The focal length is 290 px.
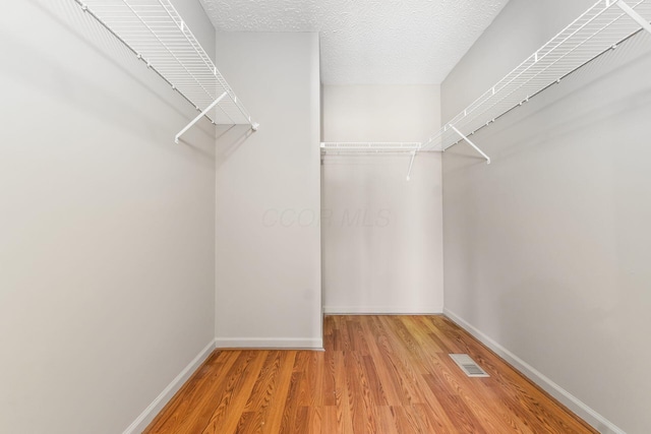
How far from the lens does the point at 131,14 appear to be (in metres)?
1.25

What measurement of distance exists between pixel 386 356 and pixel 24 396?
195 centimetres

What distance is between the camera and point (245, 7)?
2.09 m

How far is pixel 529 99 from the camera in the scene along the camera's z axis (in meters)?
1.83

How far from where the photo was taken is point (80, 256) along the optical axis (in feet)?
3.47

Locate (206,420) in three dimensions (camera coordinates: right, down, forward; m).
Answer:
(-0.61, 1.05, 1.48)

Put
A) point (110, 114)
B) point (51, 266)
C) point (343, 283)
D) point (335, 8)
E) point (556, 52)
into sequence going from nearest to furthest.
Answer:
point (51, 266)
point (110, 114)
point (556, 52)
point (335, 8)
point (343, 283)

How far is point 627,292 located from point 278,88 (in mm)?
2456

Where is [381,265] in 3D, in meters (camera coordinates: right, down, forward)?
(0.62, 0.54, 3.18)

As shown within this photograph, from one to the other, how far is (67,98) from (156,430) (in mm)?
1523

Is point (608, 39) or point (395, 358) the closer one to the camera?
point (608, 39)

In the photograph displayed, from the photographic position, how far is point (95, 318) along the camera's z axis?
1120mm

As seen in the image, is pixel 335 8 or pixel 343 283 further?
pixel 343 283

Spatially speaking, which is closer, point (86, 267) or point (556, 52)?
point (86, 267)

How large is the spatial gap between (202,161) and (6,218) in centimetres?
135

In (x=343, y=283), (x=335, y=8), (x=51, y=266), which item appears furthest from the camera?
(x=343, y=283)

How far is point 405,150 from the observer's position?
3.19 meters

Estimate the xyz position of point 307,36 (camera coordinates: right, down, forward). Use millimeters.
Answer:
(-147, -1490, 2367)

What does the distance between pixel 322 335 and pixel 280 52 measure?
7.89ft

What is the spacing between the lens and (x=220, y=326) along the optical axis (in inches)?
91.4

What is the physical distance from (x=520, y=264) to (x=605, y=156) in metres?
0.83

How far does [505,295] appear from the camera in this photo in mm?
2072

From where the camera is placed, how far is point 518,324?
1.93 m
